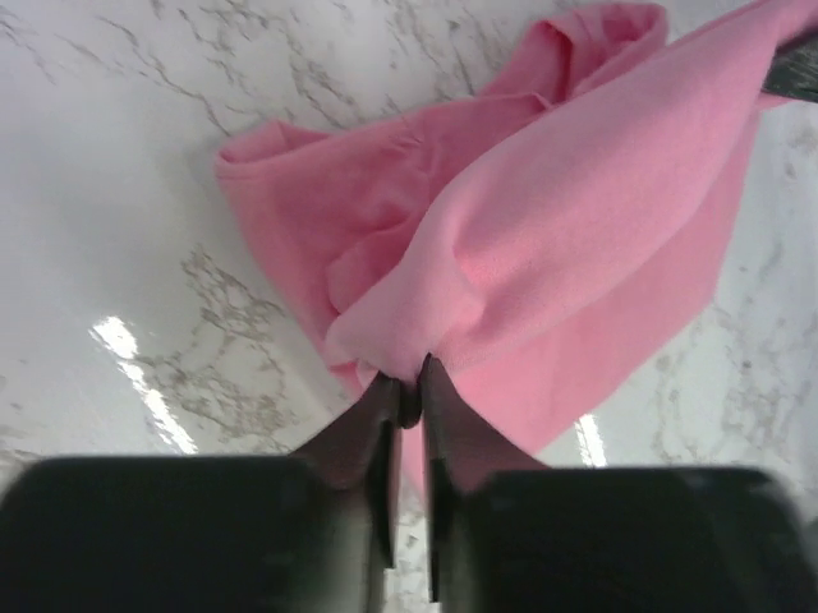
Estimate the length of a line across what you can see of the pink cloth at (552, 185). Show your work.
Physical span ≈ 19.9 cm
Edges: (507, 64), (624, 377)
Apparent span = √((624 − 507)² + (377 − 64)²) = 334 px
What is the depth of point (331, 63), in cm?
21.8
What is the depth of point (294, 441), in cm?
24.6
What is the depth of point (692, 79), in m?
0.17
